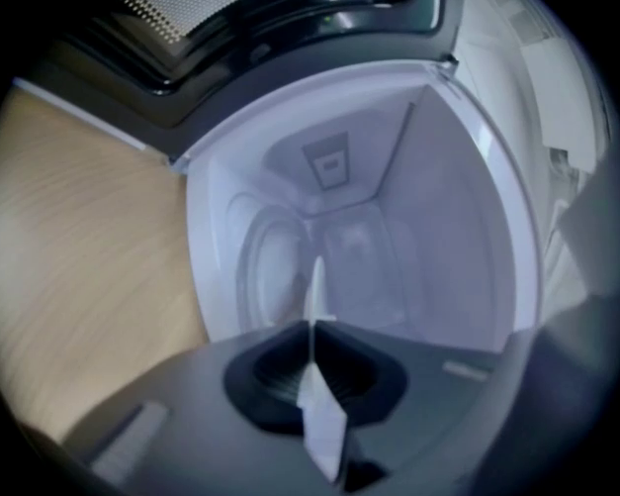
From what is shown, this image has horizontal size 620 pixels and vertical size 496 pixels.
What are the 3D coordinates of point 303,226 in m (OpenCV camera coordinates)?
(-0.014, -0.045, 0.305)

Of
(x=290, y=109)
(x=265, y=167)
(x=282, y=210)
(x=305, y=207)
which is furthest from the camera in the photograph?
(x=305, y=207)

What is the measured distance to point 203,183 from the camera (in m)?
0.093

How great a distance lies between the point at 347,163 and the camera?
0.179m

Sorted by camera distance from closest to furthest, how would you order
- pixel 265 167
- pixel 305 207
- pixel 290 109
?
pixel 290 109, pixel 265 167, pixel 305 207

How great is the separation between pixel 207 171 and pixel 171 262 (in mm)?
74

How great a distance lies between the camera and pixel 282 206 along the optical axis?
20.7cm

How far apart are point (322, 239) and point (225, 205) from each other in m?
0.246

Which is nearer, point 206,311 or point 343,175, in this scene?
point 206,311

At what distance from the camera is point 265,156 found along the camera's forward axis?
10.8 cm

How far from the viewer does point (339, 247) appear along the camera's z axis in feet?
1.057

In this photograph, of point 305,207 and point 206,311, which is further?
point 305,207

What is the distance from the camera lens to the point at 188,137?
7.6 cm

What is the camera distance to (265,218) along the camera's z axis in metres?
0.153

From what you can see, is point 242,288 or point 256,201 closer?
point 242,288

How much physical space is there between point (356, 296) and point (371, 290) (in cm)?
3.4

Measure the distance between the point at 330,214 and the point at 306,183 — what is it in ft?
0.428

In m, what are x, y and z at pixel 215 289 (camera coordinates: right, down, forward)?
(-0.063, 0.028, 0.087)

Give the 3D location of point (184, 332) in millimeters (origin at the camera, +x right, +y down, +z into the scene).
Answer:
(-92, 62, 82)

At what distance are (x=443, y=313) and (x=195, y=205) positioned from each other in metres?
0.289

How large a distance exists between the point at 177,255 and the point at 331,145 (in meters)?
0.167

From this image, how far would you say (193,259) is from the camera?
0.092 meters

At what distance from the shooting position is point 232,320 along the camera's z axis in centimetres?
8.5
